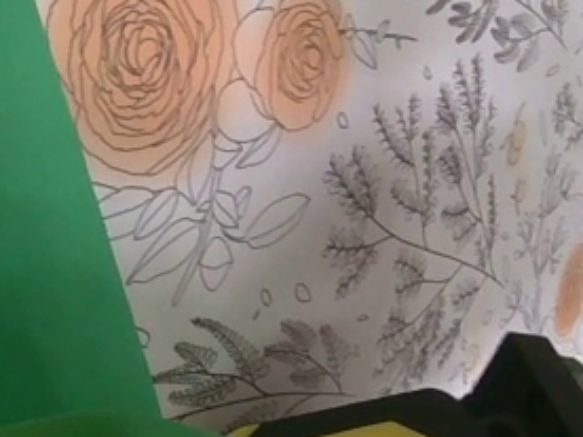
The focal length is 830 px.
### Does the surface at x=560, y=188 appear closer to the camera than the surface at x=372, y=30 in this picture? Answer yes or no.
No

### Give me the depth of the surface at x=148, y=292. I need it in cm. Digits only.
13.5

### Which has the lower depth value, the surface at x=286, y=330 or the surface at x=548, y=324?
surface at x=286, y=330

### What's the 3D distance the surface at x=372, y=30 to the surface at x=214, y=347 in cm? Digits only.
7.5

